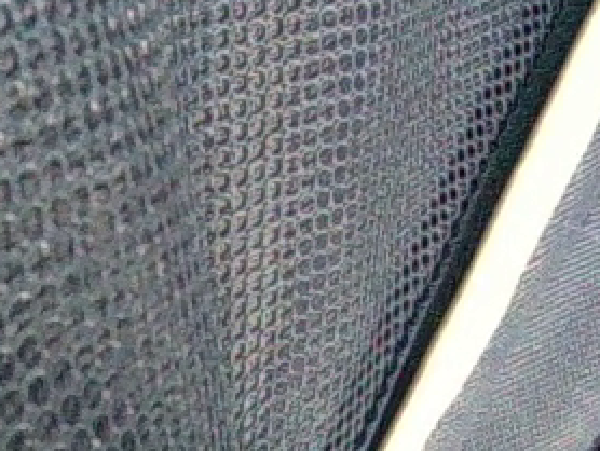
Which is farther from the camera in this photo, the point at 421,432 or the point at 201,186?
the point at 421,432

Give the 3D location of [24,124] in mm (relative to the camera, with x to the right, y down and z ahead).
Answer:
(-21, -8, 63)

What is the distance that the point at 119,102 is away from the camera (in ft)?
0.231

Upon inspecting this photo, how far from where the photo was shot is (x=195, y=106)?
0.083 meters

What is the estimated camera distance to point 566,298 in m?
0.141

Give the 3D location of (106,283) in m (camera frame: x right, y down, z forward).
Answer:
(-0.016, 0.005, 0.070)

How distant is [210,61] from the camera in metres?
0.084

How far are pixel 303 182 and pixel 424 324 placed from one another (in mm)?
34

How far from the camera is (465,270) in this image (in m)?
0.121

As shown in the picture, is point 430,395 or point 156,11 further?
point 430,395

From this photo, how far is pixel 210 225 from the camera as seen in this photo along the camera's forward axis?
86 millimetres

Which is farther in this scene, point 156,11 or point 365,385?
point 365,385

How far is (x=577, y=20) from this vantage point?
126 mm

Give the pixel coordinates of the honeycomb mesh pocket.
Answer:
[130, 137]

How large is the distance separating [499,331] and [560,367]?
27mm

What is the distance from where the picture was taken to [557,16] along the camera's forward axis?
12.6cm

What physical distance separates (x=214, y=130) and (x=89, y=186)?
2.0 centimetres
